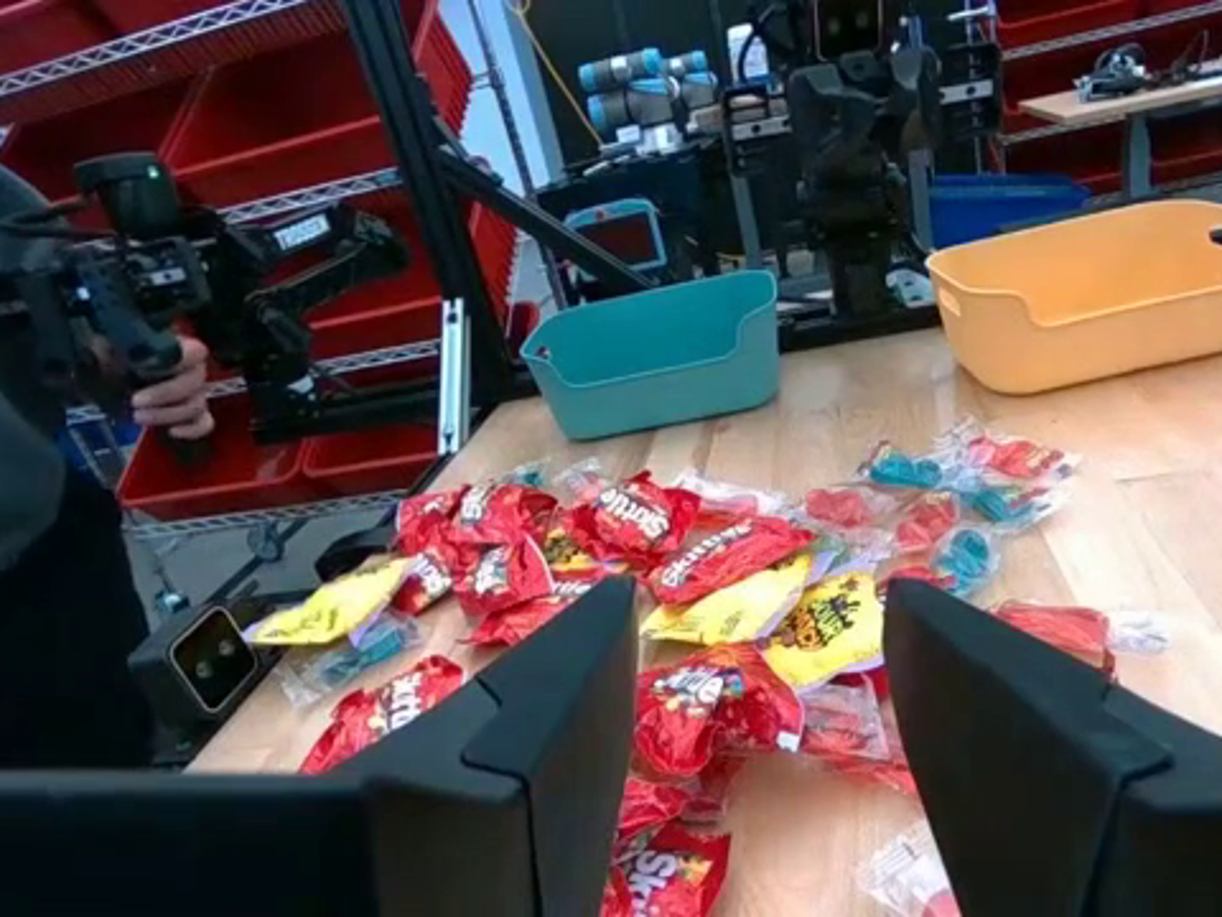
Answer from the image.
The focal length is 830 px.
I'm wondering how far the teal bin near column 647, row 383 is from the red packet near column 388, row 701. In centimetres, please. About 31.6 centimetres, straight-line.
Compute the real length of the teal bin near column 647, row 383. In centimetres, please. Around 18.2 centimetres, longest side.
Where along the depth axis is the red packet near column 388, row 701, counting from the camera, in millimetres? That's 380 millimetres.
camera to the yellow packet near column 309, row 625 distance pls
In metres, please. Close to 0.446 metres.
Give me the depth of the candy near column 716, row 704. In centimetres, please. It's roughly 29.1 centimetres from the lens.
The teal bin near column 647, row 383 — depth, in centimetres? It's roughly 62.2 centimetres from the lens.
